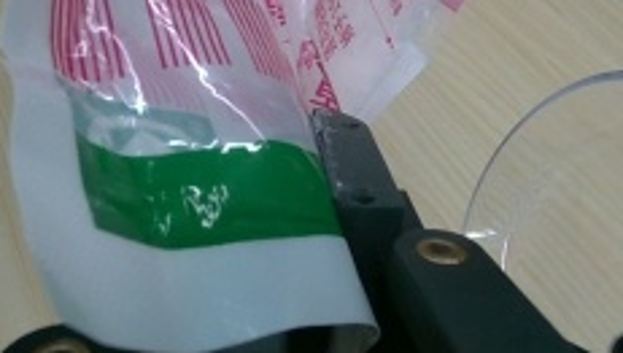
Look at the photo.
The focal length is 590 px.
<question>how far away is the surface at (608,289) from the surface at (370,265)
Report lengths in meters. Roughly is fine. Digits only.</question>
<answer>0.26</answer>
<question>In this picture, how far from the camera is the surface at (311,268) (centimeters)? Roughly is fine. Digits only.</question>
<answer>7</answer>
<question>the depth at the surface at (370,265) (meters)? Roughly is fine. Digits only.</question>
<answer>0.09</answer>
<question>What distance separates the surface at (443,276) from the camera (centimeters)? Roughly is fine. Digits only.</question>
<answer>7</answer>
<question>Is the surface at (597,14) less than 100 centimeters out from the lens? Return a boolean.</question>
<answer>true</answer>
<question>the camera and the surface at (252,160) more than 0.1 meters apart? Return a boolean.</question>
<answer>false</answer>
